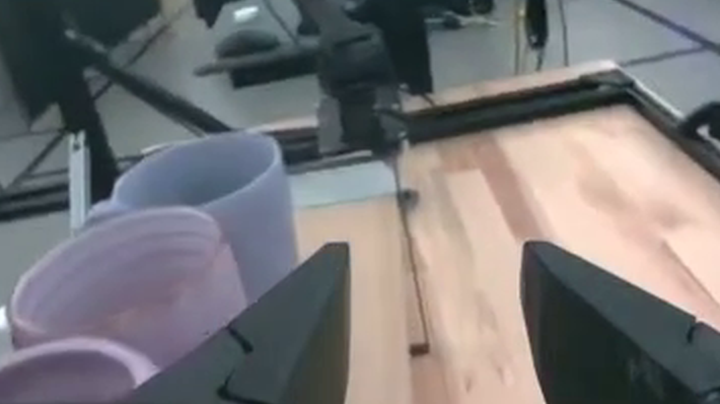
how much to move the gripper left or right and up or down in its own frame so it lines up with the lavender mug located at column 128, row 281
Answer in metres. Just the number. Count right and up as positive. (-0.119, -0.100)
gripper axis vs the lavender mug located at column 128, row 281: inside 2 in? nope
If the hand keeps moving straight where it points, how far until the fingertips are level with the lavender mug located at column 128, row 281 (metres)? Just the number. 0.156
